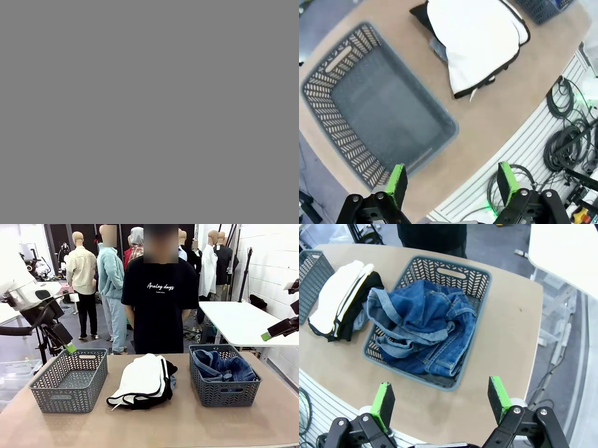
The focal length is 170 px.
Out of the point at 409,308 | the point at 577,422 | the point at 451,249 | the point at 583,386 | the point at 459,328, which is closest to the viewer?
the point at 409,308

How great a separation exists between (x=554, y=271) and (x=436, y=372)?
2.036 ft

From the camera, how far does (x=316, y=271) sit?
18.80 inches

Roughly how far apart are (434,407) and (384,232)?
2.351 meters

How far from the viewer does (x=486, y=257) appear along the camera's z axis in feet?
5.501

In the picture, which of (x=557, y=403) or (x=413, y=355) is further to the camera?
(x=557, y=403)

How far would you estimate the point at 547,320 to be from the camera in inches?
56.26

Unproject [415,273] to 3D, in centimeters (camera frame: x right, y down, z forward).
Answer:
(-9.4, -19.4, 46.6)

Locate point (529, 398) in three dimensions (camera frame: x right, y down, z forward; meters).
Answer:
(0.668, 0.486, 1.241)

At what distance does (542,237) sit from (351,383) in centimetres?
100.1

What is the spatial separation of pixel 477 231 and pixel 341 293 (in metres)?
2.001

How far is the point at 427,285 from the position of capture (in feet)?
1.484

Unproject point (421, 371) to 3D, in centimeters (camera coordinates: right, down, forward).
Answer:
(-6.6, 7.7, 41.4)

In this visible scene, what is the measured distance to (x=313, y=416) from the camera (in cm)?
40.4

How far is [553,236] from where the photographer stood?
2.113 ft

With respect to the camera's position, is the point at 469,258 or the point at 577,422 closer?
the point at 577,422

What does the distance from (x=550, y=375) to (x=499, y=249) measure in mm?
1463

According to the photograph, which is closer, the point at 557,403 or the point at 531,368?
the point at 531,368

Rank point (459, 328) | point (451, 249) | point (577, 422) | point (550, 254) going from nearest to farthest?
point (459, 328) → point (550, 254) → point (451, 249) → point (577, 422)

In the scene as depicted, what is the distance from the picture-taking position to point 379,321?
0.362 m

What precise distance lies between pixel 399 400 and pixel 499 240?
207.9 centimetres

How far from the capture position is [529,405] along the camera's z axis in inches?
47.92

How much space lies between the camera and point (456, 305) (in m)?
0.382
